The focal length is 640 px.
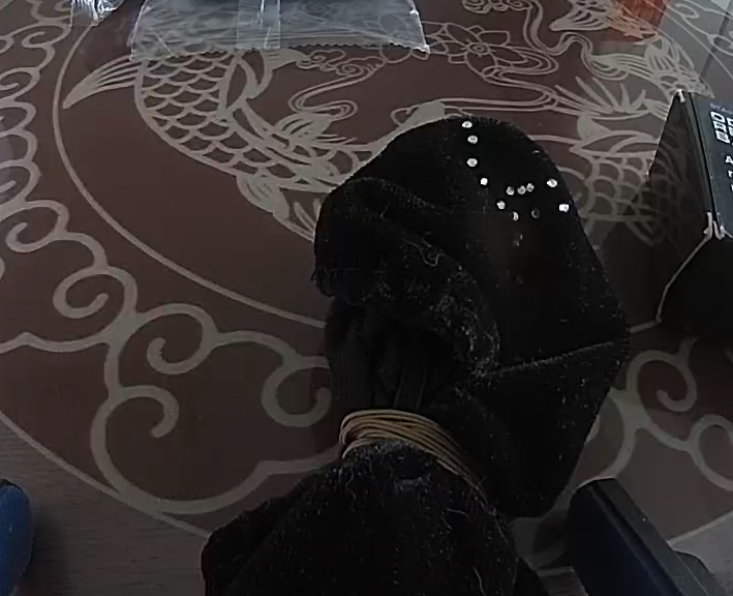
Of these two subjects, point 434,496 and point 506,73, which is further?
point 506,73

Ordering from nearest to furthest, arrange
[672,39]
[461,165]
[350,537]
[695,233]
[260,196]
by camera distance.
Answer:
[350,537] → [461,165] → [695,233] → [260,196] → [672,39]

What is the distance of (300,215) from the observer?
159 millimetres

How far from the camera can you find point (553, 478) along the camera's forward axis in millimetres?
95

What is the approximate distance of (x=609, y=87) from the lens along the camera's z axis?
0.206m

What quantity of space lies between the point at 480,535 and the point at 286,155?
12.3 centimetres

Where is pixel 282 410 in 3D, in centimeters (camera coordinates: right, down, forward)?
(-1.7, 2.3, 12.9)

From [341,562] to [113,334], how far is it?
0.283ft

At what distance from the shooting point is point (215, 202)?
6.34 inches

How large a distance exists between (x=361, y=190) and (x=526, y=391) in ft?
0.141

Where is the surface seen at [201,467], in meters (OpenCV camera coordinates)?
(-0.033, 0.034, 0.121)

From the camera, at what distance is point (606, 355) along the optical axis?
96mm

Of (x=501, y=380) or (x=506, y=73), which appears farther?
(x=506, y=73)

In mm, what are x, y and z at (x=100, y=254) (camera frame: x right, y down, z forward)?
(-66, -11, 149)

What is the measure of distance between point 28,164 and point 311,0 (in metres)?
0.115

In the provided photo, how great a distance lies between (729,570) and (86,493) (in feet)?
0.452

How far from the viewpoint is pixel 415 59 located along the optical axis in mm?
203

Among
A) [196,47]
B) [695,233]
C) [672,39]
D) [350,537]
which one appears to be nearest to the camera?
[350,537]

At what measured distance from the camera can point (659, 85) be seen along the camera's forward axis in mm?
212

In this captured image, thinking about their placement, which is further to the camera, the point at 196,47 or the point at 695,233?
the point at 196,47

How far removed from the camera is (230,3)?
206 mm

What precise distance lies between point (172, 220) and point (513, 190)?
9.1cm

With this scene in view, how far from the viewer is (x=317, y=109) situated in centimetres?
18.4
